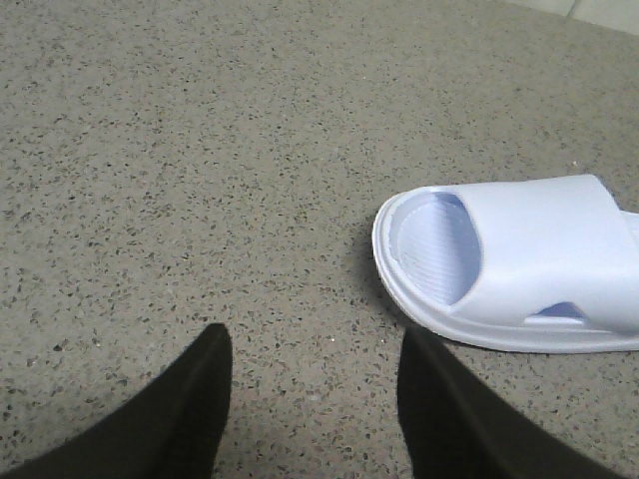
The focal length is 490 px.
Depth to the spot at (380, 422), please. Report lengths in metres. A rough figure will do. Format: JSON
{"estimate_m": 0.22}
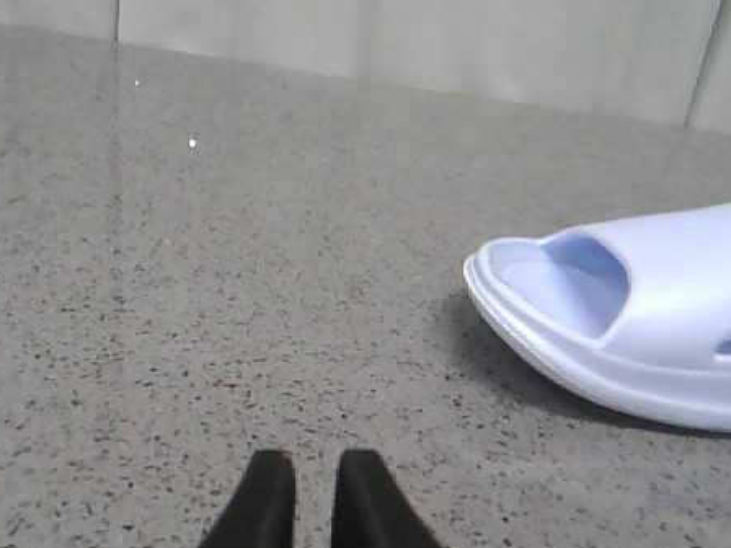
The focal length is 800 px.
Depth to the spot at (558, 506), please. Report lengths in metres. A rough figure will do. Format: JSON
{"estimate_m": 0.23}
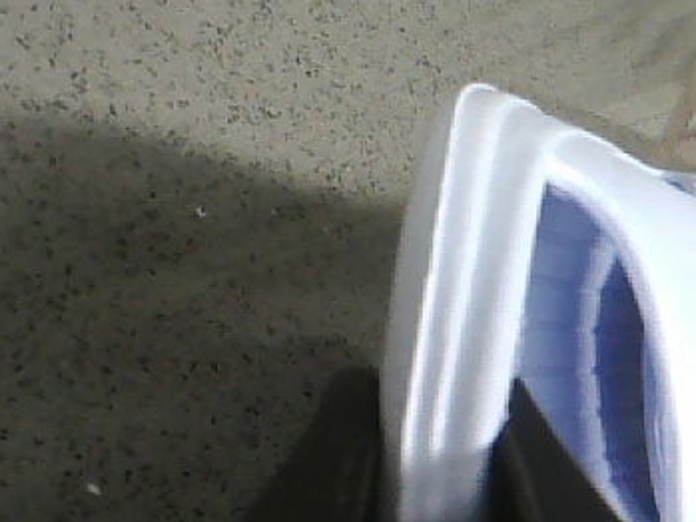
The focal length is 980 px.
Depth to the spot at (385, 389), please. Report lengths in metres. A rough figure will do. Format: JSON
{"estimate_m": 0.10}
